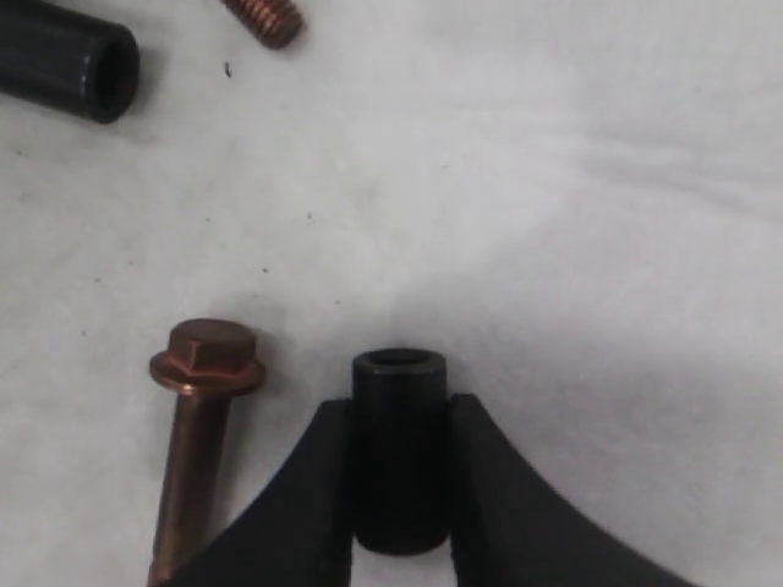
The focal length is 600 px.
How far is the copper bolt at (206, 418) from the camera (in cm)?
11.0
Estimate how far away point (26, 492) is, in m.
0.12
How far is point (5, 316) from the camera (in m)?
0.11
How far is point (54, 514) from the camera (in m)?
0.12
